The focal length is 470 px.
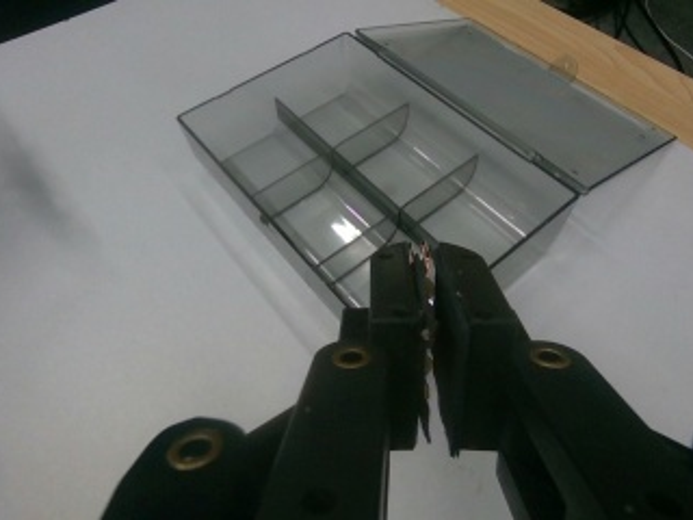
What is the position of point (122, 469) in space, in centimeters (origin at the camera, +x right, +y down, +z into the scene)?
(-9.8, 9.2, 21.2)

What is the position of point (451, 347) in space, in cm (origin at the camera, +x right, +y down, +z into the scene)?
(1.8, 1.5, 8.0)

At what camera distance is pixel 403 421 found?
78 millimetres

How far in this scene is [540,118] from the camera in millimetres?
310

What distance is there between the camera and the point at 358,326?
86 mm

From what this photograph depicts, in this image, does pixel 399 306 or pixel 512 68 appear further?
pixel 512 68

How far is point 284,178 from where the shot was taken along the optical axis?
0.865 feet

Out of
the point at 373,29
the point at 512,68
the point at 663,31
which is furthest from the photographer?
the point at 663,31

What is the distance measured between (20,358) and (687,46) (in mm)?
1794

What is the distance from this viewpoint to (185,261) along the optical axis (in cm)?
27.0

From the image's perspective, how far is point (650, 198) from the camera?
270 mm

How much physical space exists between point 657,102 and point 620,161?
94 millimetres

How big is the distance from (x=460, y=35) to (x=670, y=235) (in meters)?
0.218

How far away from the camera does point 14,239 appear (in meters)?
0.287

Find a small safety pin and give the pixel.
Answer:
(421,258)

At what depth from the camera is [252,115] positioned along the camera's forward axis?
298 millimetres

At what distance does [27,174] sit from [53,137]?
0.034 m

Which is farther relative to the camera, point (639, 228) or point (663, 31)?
point (663, 31)
